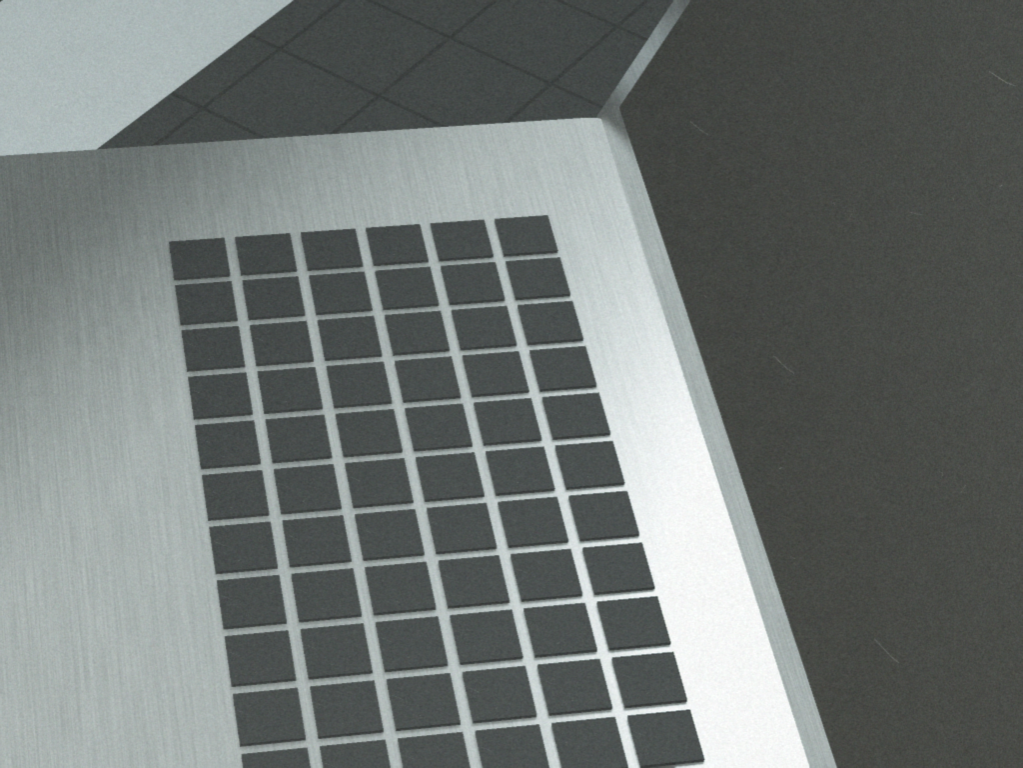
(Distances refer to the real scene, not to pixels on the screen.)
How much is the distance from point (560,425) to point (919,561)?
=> Around 13.4 centimetres.
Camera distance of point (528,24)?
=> Around 93.4 centimetres.
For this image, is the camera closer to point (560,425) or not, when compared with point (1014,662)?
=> No.
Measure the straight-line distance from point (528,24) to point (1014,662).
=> Around 36.1 centimetres.
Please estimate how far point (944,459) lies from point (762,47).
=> Around 16.9 centimetres.
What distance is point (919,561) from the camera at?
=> Around 68.0 centimetres.
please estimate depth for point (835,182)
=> Around 75.3 centimetres.
